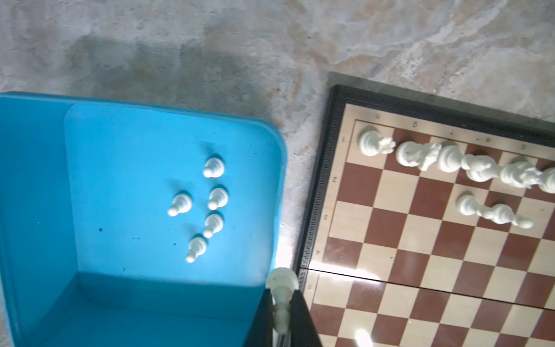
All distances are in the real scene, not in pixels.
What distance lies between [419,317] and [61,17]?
387 millimetres

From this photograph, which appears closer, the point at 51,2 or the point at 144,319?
the point at 51,2

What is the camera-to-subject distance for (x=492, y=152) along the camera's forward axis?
0.567 feet

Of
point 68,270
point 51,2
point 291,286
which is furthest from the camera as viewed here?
point 68,270

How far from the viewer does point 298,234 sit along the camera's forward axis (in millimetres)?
201

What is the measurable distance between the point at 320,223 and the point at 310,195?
2.4 cm

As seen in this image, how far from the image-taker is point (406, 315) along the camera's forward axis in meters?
0.200

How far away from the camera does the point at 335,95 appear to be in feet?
0.541

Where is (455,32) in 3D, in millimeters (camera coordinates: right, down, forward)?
(141, -104, 170)

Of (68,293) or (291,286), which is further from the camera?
(68,293)

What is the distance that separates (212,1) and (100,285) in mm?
260

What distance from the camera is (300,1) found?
166 mm

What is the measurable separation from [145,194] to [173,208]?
33 mm

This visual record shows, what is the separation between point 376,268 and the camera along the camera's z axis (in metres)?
0.190

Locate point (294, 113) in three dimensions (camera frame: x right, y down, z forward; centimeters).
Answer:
(1.4, -4.7, 18.1)

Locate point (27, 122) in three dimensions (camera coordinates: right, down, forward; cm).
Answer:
(-17.4, -3.3, 15.0)

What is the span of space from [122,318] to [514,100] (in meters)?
0.395

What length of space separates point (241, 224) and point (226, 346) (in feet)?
0.328

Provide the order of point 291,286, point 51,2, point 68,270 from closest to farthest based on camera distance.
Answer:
point 291,286 → point 51,2 → point 68,270

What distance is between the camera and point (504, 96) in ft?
0.587

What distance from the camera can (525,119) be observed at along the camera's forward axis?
0.599ft

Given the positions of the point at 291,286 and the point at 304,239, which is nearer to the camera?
the point at 291,286

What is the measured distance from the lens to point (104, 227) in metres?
0.197
